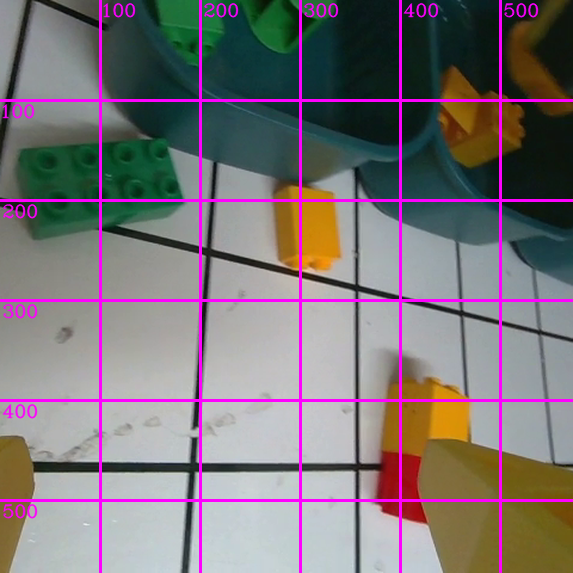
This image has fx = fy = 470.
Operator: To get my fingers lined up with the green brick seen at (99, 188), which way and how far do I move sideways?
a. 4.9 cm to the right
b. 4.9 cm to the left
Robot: b. 4.9 cm to the left
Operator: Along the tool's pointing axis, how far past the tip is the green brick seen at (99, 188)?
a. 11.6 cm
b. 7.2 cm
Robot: a. 11.6 cm
